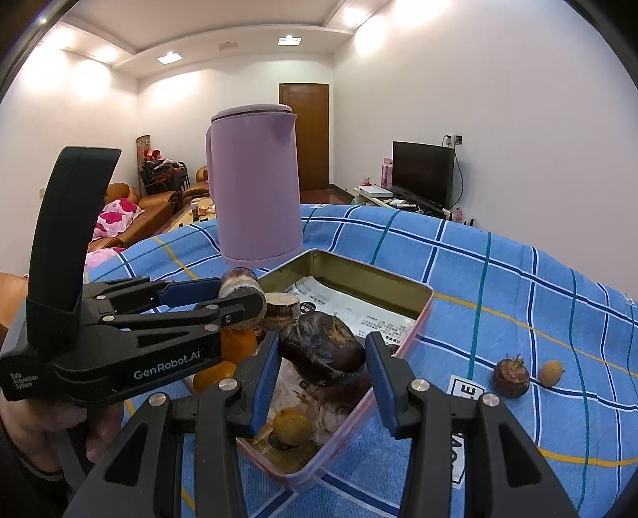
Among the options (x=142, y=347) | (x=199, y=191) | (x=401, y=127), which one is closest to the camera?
(x=142, y=347)

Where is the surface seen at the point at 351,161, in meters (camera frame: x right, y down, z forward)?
(0.421, -1.664, 3.305)

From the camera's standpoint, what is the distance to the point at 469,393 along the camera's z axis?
6.21 inches

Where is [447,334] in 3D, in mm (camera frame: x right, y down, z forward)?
(128, 61, 222)

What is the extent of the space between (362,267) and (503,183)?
1436 mm

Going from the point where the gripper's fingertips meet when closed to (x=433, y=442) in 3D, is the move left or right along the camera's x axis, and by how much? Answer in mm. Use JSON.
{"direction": "right", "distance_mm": 28}

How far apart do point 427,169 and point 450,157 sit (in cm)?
27.4

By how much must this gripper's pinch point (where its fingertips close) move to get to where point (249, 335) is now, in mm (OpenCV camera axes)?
(-59, 12, 56)

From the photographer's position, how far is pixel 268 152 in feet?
0.904

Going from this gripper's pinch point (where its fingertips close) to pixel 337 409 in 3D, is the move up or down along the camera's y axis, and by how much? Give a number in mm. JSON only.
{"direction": "down", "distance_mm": 54}

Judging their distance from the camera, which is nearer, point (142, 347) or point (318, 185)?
point (142, 347)

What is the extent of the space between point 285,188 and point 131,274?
0.269 meters

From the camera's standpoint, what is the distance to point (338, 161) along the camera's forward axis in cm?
380.3

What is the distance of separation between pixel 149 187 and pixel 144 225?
5.388ft

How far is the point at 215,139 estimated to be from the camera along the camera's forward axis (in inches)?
10.65

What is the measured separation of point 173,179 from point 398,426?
403.3 cm

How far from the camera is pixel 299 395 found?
6.67 inches

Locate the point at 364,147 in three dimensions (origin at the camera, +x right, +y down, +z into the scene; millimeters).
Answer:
(539, -1642, 2822)

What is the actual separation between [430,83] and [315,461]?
2282mm

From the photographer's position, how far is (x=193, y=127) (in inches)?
123.91

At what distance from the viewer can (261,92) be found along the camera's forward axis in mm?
3195

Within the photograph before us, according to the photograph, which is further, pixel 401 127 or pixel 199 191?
pixel 199 191

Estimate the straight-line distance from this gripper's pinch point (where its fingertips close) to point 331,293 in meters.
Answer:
0.154

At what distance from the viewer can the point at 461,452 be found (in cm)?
11.6

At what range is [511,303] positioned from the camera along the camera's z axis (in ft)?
0.789

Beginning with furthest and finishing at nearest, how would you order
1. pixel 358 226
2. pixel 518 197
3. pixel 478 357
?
pixel 518 197, pixel 358 226, pixel 478 357

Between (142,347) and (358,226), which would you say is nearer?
(142,347)
